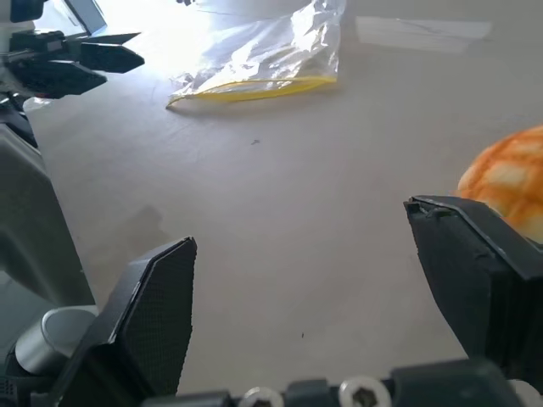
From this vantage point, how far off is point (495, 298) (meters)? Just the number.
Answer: 0.061
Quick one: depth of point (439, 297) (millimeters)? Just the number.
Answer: 81
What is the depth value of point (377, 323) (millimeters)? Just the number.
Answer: 162
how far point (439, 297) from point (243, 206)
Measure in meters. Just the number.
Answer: 0.184
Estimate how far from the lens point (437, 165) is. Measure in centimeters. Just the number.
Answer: 22.2
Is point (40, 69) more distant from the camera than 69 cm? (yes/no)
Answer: no
